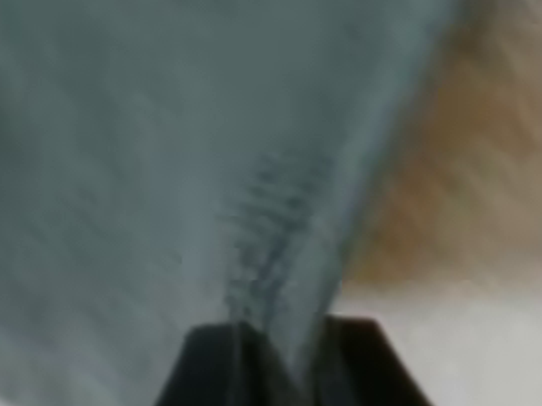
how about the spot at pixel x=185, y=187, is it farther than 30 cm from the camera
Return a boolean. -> false
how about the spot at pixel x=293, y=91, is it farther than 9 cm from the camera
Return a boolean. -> true
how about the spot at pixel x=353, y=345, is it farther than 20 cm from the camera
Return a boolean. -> false
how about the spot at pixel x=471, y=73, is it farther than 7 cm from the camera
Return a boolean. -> true
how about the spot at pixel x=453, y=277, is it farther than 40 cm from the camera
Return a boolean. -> false
